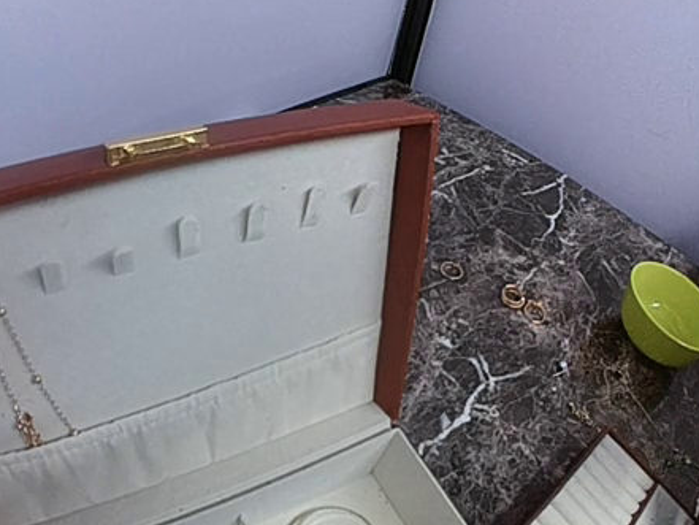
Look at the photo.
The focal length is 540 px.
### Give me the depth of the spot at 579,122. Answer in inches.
About 28.8 in.

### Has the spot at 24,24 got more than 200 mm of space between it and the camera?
Yes.

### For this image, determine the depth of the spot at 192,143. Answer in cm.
It's about 16.0 cm away.

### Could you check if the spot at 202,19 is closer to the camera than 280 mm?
No.

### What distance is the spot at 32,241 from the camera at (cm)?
It's 15.5 cm away.

